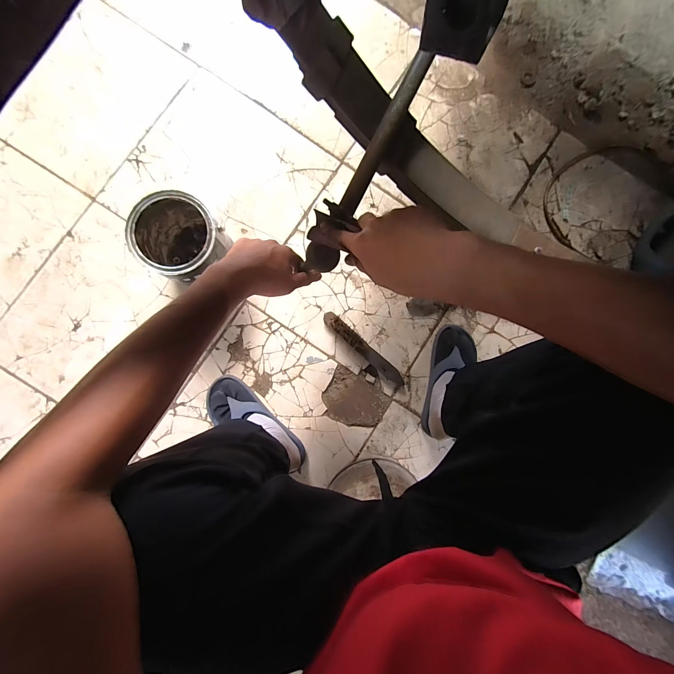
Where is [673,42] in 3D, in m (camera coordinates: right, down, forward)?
(0.891, -0.778, 0.760)

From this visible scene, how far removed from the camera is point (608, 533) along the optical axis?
0.875 feet

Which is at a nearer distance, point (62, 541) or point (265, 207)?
point (62, 541)

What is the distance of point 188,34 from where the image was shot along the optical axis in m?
0.671

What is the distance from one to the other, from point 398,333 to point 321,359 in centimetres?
19.1

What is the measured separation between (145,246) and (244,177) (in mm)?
277

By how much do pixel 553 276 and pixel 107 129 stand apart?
35.42 inches

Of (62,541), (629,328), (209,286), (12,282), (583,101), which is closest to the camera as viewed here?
(62,541)

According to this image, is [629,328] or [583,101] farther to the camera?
[583,101]

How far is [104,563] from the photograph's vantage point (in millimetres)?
150

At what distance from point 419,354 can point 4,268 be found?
91.9 centimetres

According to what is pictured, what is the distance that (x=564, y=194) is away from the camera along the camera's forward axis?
710mm

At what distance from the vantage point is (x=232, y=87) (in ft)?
2.191

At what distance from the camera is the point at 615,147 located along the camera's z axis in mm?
709

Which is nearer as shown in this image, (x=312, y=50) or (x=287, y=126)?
(x=312, y=50)

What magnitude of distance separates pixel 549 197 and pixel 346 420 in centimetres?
73.3

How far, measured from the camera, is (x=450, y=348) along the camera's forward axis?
0.632 m

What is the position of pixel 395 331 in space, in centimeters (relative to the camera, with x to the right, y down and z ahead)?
(13.7, -1.3, 67.7)

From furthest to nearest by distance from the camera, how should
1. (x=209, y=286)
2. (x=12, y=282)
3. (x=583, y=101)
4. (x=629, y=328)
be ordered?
(x=583, y=101), (x=12, y=282), (x=209, y=286), (x=629, y=328)

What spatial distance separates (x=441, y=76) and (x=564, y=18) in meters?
0.356

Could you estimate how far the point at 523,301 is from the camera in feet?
0.665

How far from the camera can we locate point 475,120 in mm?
703

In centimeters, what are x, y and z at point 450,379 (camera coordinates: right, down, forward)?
(22.3, 8.3, 56.1)
